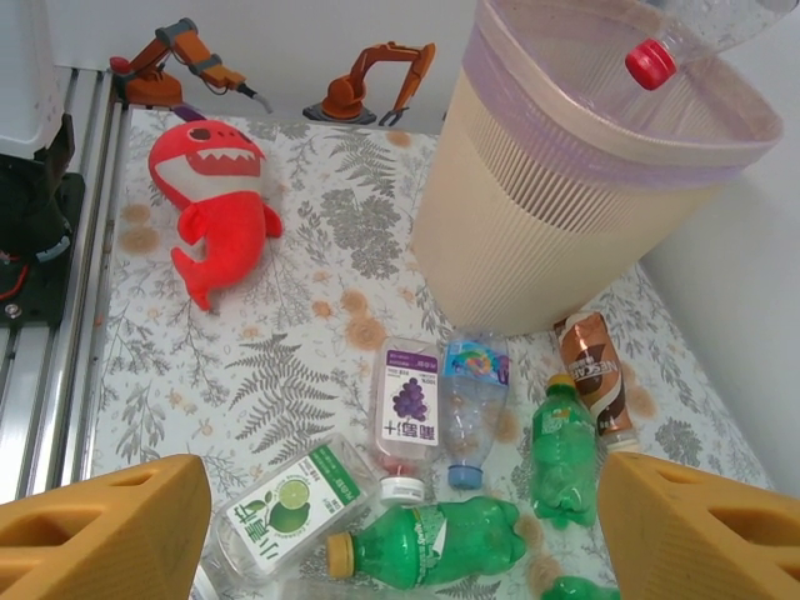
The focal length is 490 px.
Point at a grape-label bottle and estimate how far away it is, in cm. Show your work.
Pixel: (404, 440)
Opposite edges: (405, 339), (405, 503)
Span in the image = 503 - 339 = 164 px
Actual span ≈ 15.6 cm
Distance = focal length * actual span / span in the image = 490 * 15.6 / 164 = 46.6 cm
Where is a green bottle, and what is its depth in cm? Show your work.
Pixel: (445, 543)
Opposite edges: (328, 560), (513, 529)
Span in the image = sqrt((513 - 328)^2 + (560 - 529)^2) = 188 px
Actual span ≈ 15.4 cm
Distance = focal length * actual span / span in the image = 490 * 15.4 / 188 = 40.1 cm
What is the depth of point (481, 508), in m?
0.41
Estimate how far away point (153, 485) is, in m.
0.08
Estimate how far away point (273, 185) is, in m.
0.64
